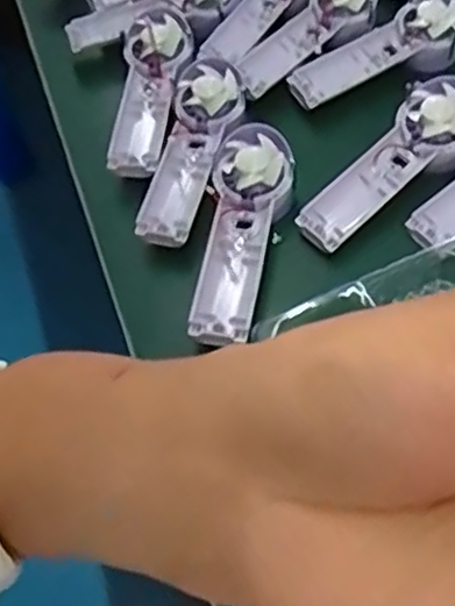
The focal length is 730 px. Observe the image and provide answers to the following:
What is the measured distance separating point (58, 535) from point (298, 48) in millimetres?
474

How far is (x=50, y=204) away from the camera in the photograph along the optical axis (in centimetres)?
142.8

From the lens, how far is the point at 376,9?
2.143 feet

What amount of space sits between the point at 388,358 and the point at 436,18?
0.567 m

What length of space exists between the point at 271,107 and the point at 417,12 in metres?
0.162

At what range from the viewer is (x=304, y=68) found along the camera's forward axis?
2.062 feet

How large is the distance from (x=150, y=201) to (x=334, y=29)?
0.253 metres

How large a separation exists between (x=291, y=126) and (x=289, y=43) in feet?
0.305

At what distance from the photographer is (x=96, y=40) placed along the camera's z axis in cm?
67.5

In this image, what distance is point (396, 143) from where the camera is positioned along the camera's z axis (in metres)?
0.576

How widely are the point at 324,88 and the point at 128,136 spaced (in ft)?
0.571

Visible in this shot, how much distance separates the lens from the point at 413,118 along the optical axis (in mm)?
574

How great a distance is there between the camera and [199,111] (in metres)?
0.598

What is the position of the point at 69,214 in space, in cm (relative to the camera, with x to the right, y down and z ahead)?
(-31.1, -17.8, 144.5)

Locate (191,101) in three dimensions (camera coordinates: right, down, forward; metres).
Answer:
(-0.030, -0.169, 0.598)

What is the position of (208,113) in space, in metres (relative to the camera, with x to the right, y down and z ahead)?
(-0.016, -0.159, 0.598)

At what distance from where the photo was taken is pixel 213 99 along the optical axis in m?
0.594

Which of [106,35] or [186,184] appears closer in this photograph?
[186,184]

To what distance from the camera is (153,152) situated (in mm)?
601
